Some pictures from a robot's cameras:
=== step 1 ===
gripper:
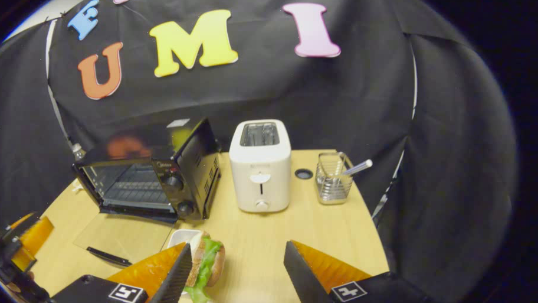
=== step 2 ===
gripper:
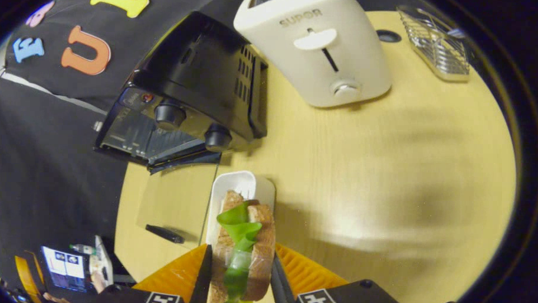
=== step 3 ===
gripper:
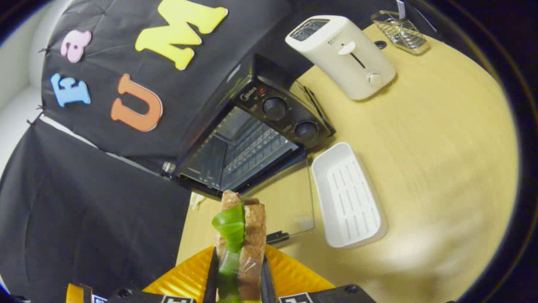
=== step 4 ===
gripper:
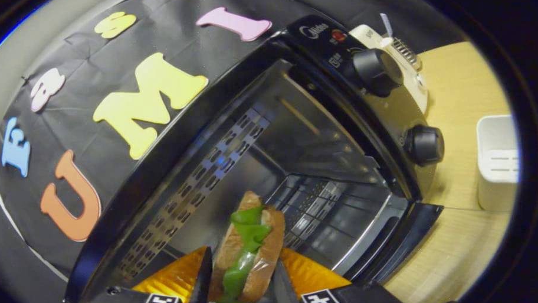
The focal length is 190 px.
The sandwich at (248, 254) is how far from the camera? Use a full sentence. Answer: From the lens, the sandwich at (248, 254) is about 99 mm away.
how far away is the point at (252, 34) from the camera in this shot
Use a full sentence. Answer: The depth of the point at (252, 34) is 575 mm.
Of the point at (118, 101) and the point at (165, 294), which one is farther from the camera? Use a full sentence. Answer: Comparing how far the point at (165, 294) and the point at (118, 101) are from the camera, the farther is the point at (118, 101).
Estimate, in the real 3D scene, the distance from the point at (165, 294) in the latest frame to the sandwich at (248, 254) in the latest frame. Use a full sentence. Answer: The distance from the point at (165, 294) in the latest frame to the sandwich at (248, 254) in the latest frame is 57 mm.
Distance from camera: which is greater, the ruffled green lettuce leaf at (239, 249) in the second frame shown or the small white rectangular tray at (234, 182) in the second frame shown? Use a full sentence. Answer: Between the ruffled green lettuce leaf at (239, 249) in the second frame shown and the small white rectangular tray at (234, 182) in the second frame shown, the one lying at greater depth is the small white rectangular tray.
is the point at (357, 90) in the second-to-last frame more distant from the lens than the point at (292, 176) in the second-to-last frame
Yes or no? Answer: No
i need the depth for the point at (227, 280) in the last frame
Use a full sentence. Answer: Along the camera's viewing axis, the point at (227, 280) in the last frame is 87 mm out.
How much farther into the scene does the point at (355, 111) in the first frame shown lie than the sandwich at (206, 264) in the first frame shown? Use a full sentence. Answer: The depth of the point at (355, 111) in the first frame shown exceeds that of the sandwich at (206, 264) in the first frame shown by 515 mm.
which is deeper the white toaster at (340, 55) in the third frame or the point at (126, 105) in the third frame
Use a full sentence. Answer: Measured from the camera, the farther of the white toaster at (340, 55) in the third frame and the point at (126, 105) in the third frame is the point at (126, 105) in the third frame.
